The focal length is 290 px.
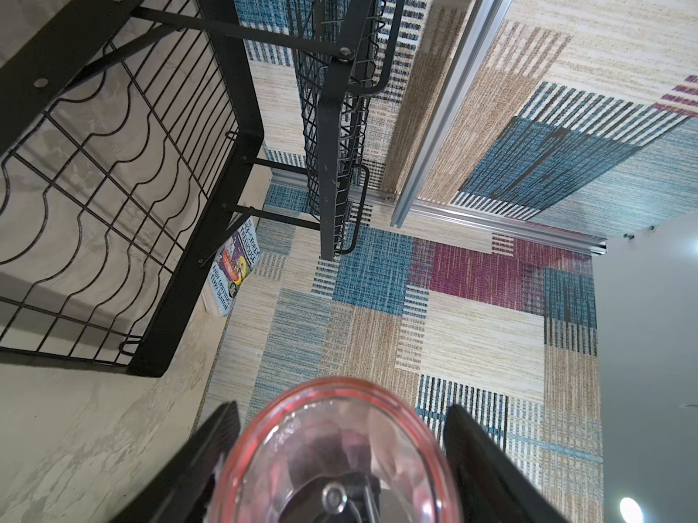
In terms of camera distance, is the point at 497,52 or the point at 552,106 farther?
the point at 552,106

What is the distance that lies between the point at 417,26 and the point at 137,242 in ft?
1.53

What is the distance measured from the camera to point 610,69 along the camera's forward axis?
395 millimetres

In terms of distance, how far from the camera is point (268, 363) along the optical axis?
750 millimetres

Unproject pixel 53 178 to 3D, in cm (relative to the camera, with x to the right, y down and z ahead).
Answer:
(-26.0, -6.9, 24.9)

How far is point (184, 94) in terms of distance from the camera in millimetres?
387

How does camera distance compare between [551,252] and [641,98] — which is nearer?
[641,98]

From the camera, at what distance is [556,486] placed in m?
0.69

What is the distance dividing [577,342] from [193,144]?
0.96 m

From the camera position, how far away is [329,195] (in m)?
0.29

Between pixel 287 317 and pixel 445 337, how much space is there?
1.375 ft

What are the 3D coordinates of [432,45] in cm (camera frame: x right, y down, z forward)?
(12.2, -29.9, 42.7)

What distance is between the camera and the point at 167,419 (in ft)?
1.78

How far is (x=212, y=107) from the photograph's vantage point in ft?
1.50

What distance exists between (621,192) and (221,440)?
81.3cm

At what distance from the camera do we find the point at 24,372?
0.27 m

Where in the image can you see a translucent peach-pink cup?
(336, 452)

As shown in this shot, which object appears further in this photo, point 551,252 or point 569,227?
point 551,252
